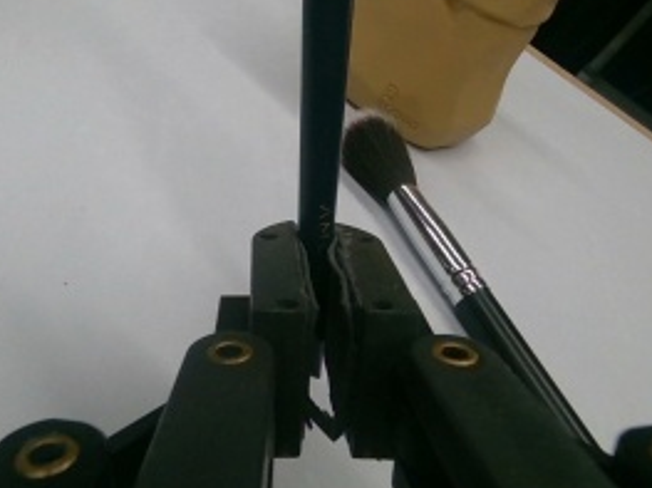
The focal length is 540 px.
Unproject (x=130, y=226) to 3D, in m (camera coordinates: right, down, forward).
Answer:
(-0.055, -0.005, 0.147)

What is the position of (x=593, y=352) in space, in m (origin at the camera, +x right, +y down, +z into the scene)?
(0.093, 0.039, 0.199)

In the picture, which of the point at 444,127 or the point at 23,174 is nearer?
the point at 23,174

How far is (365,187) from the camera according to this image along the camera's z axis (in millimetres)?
201

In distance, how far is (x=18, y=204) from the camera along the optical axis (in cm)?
13.6

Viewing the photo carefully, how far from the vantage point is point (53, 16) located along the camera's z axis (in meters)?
0.195

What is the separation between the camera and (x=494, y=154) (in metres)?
0.268

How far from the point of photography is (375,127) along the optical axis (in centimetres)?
20.1

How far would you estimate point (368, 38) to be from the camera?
22.2 centimetres

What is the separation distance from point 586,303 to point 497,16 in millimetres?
113

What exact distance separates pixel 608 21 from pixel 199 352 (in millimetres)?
1691

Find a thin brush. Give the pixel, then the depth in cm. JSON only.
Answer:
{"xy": [323, 110], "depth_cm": 7.4}

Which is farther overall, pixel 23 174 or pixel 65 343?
pixel 23 174

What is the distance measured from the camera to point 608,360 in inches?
7.86

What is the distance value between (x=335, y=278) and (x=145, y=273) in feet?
0.235

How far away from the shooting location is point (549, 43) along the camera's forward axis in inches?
61.90

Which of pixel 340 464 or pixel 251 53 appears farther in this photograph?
pixel 251 53

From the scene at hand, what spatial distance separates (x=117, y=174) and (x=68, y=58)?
0.194 feet
